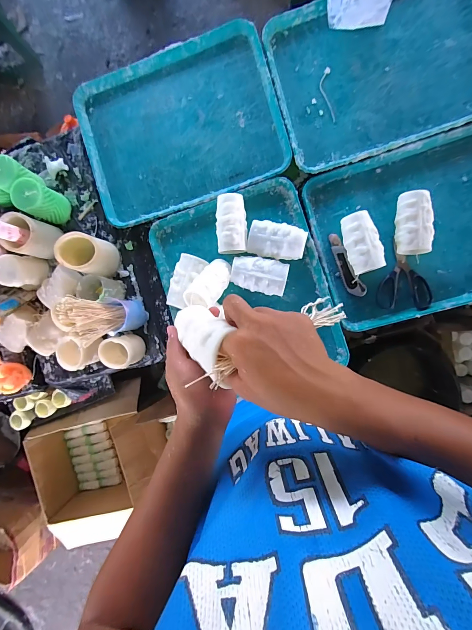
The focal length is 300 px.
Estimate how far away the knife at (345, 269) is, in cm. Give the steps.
Opposite edges: (329, 234), (363, 296)
Real span across the view ~ 14.8 cm
Span in the image = sqrt((363 - 329)**2 + (296 - 234)**2) = 71 px
Depth = focal length * real span / span in the image = 300 * 14.8 / 71 = 62.5 cm
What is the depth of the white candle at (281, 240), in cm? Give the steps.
Opposite edges: (248, 235), (305, 245)
Real span across the view ~ 12.4 cm
Span in the image = sqrt((305 - 248)**2 + (245 - 235)**2) = 58 px
Depth = focal length * real span / span in the image = 300 * 12.4 / 58 = 64.1 cm
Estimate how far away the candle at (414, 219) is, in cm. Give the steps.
Opposite edges: (415, 190), (415, 255)
Real span across the view ~ 13.2 cm
Span in the image = 255 - 190 = 65 px
Depth = focal length * real span / span in the image = 300 * 13.2 / 65 = 60.9 cm
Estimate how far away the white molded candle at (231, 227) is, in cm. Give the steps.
Opposite edges: (229, 192), (233, 253)
Real span across the view ~ 13.2 cm
Span in the image = sqrt((233 - 229)**2 + (253 - 192)**2) = 61 px
Depth = focal length * real span / span in the image = 300 * 13.2 / 61 = 64.9 cm
